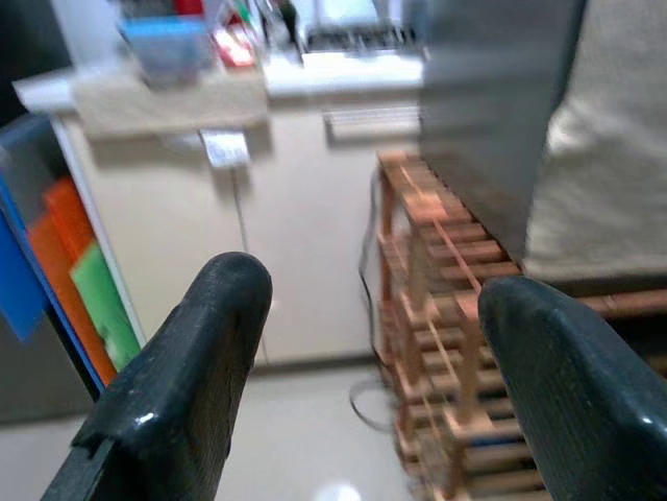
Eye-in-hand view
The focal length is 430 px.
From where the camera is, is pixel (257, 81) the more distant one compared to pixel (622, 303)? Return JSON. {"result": true}
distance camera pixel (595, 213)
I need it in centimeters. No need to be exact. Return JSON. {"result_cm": 39}
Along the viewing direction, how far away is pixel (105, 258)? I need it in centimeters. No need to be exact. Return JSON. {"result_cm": 90}
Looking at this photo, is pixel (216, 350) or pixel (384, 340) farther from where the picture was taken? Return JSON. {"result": "pixel (384, 340)"}
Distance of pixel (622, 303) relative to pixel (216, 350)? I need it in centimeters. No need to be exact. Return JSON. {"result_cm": 48}
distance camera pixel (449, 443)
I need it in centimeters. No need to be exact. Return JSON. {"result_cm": 56}
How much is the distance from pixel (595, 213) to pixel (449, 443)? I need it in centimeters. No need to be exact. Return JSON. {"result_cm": 35}
